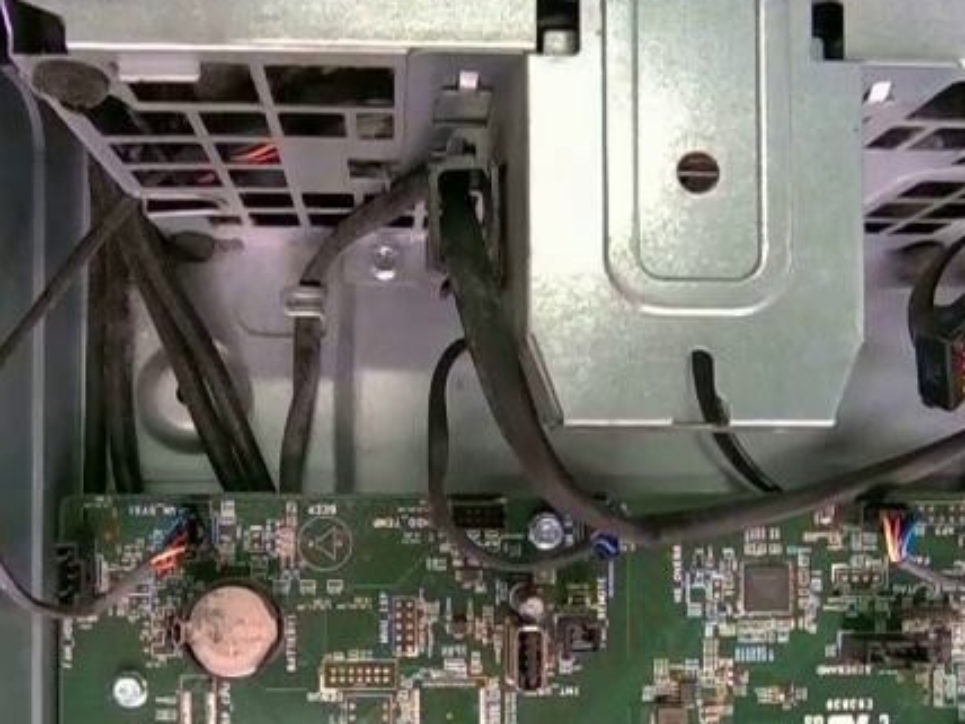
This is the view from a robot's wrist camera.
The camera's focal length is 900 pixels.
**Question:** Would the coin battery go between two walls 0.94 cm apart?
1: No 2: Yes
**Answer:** 1

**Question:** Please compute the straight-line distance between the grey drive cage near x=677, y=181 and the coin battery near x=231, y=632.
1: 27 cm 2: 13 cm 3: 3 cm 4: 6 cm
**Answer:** 2

